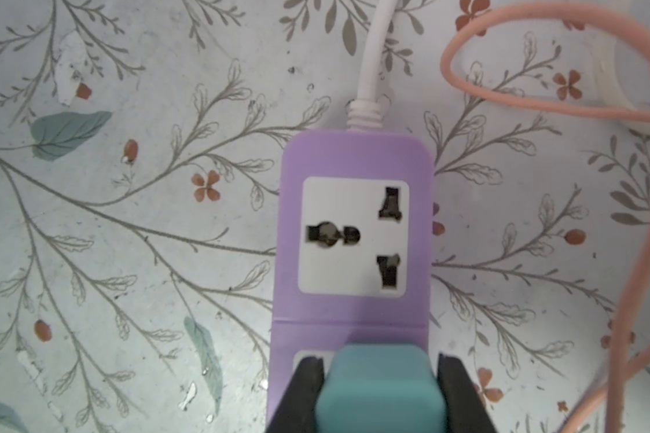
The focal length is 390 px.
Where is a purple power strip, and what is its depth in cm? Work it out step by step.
Position in the image: (317, 321)
Edges: (275, 272), (429, 279)
Size in the image = sqrt((429 - 275)**2 + (279 - 272)**2) = 154 px
Actual size ~ 4.6 cm
Depth = focal length * actual size / size in the image = 390 * 4.6 / 154 = 11.6 cm
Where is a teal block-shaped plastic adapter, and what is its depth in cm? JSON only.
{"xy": [379, 398], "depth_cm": 7.7}
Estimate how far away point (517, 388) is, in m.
0.148
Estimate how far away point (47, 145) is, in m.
0.155
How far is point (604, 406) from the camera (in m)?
0.147
